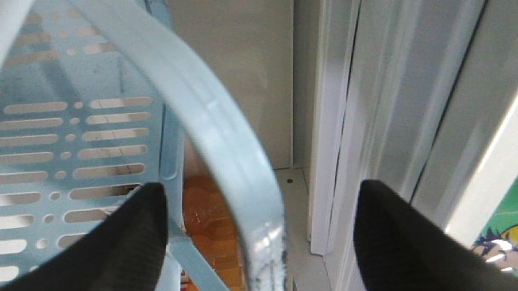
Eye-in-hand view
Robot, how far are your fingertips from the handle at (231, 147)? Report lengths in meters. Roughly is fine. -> 0.04
